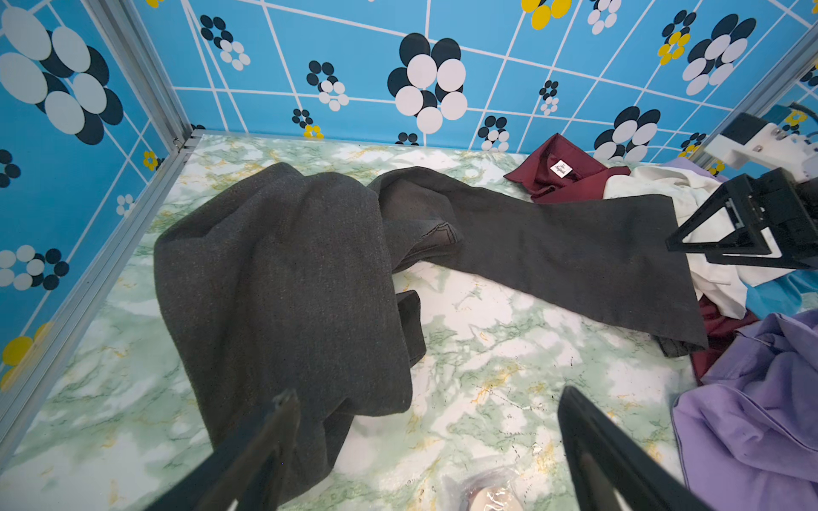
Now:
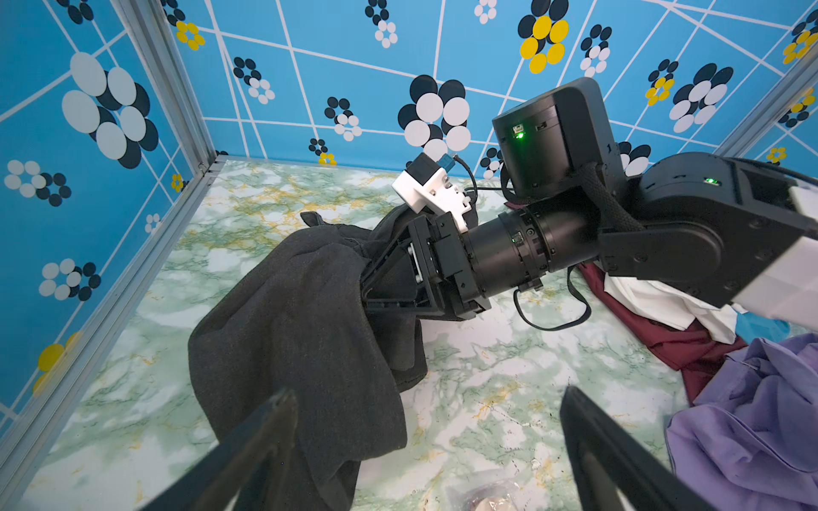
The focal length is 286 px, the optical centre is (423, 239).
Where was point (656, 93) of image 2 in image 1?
[669, 50]
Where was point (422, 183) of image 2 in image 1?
moved
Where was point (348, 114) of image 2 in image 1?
[332, 80]
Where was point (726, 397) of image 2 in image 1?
[736, 375]
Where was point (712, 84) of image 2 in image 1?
[731, 39]
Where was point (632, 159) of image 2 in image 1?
[639, 125]
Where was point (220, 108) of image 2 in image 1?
[190, 76]
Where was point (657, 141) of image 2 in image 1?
[668, 105]
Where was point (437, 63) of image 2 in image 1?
[429, 19]
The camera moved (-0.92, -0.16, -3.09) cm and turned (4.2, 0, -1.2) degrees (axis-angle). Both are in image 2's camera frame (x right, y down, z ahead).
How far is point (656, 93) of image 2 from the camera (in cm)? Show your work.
Match in image 1: (669, 50)
Lens distortion: small, but non-square pixels can throw off triangulation
Depth by eye ≈ 61.8 cm
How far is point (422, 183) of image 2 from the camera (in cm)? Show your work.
Match in image 1: it moved, so can't triangulate
Depth by eye ≈ 27.3 cm
